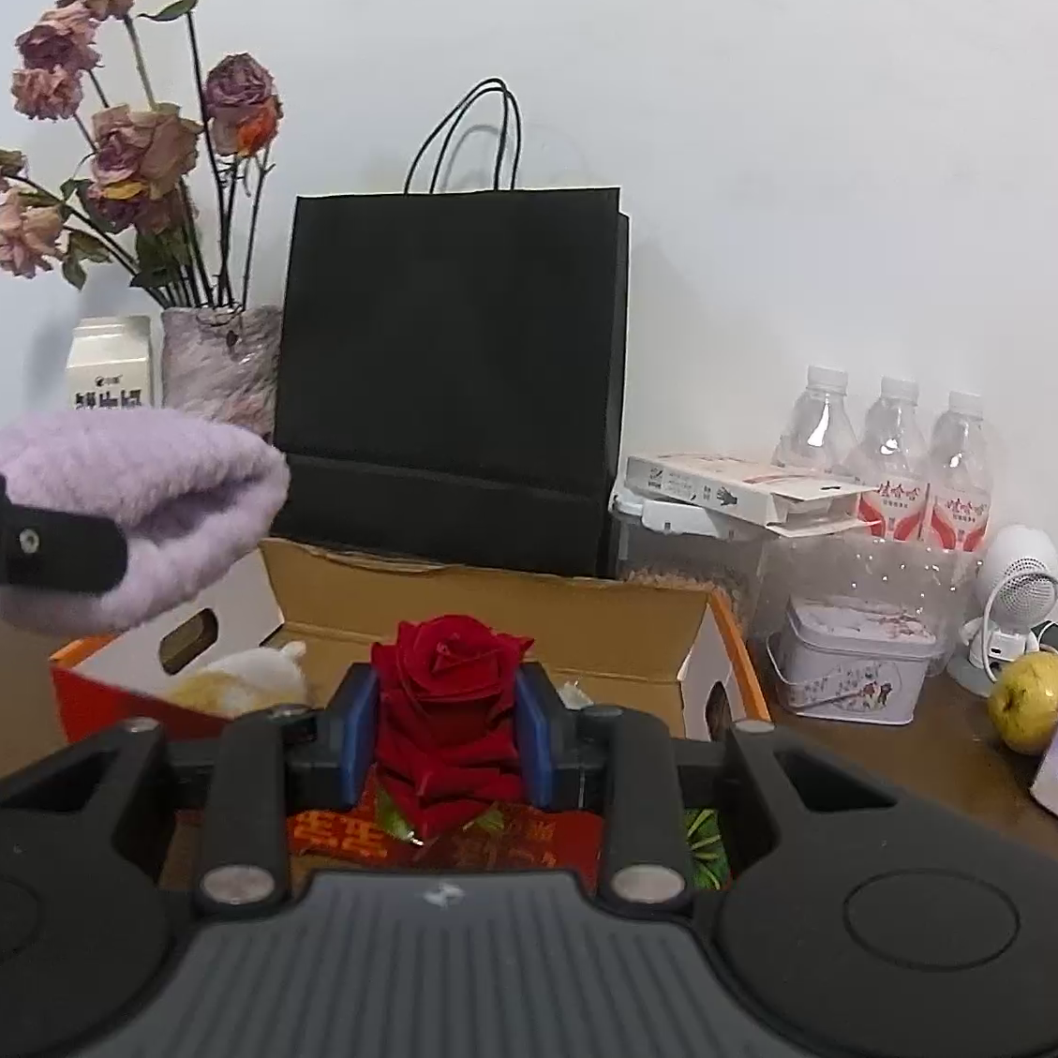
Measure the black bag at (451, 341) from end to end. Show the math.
Real size ≈ 25.6 cm
Edge pixels: (440, 560), (460, 193)
Apparent size = √((460 − 440)² + (560 − 193)²) = 368 px
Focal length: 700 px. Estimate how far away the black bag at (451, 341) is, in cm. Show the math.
Distance from the camera = focal length × real size ÷ apparent size = 700 × 25.6 ÷ 368 = 48.7 cm
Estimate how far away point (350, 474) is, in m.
0.50
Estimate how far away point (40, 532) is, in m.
0.13
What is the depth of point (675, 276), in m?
0.50
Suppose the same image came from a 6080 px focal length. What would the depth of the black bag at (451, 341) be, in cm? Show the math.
Distance from the camera = focal length × real size ÷ apparent size = 6080 × 25.6 ÷ 368 = 423.0 cm
